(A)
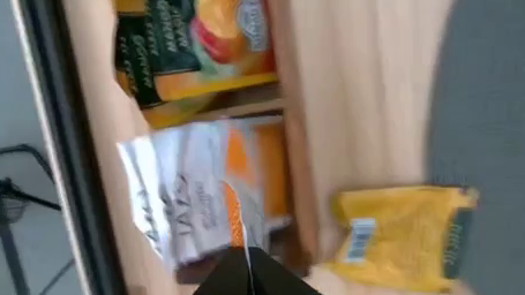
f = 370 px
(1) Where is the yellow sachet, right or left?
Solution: right
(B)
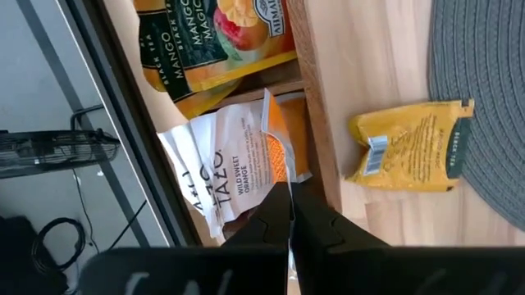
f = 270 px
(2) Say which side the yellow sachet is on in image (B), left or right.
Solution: right
